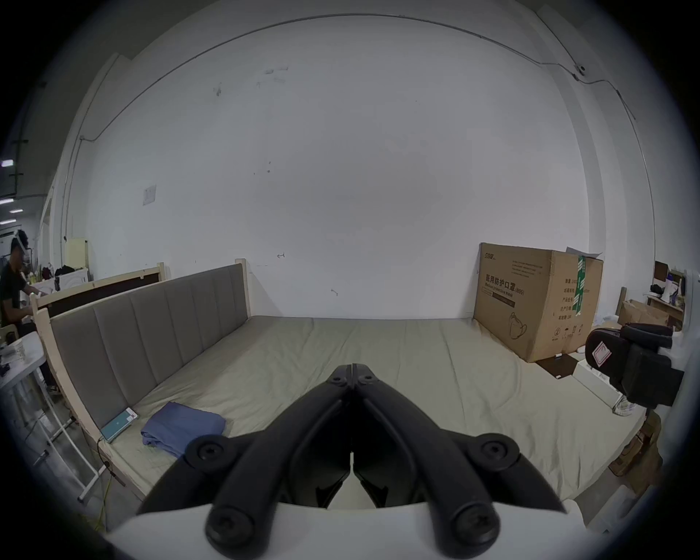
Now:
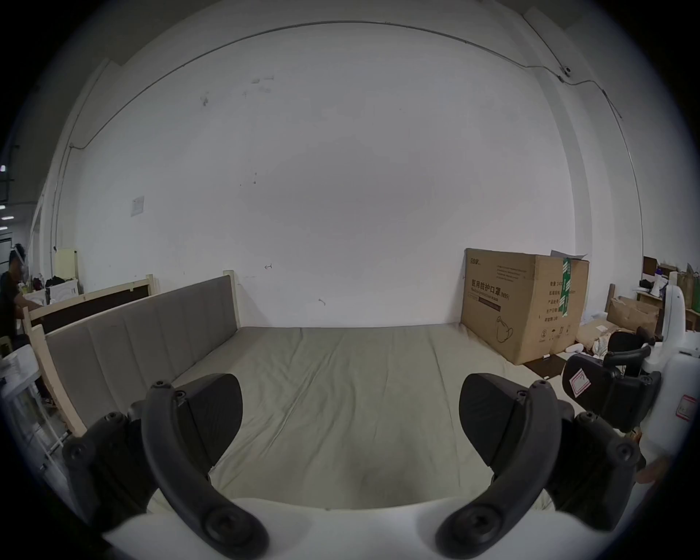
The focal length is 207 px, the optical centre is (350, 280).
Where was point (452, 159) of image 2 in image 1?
[468, 152]
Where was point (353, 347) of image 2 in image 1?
[365, 339]
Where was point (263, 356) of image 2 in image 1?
[273, 345]
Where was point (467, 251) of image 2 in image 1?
[482, 245]
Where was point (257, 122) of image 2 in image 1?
[271, 112]
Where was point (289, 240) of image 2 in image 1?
[303, 229]
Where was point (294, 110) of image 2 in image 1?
[309, 100]
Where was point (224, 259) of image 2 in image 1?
[236, 248]
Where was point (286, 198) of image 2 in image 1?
[300, 187]
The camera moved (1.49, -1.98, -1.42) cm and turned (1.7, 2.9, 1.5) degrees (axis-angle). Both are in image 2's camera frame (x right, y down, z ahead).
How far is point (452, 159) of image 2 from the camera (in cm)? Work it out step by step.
Match in image 1: (468, 152)
Lens distortion: too large to triangulate
Estimated depth ≈ 110.5 cm
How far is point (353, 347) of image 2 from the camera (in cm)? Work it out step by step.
Match in image 1: (365, 339)
Lens distortion: small
With the camera's turn undone = (365, 339) rotated by (-1.7, -2.9, -1.5) degrees = (356, 345)
Parallax in x = 356 − 353 = 3 px, too small to triangulate
Estimated depth ≈ 99.7 cm
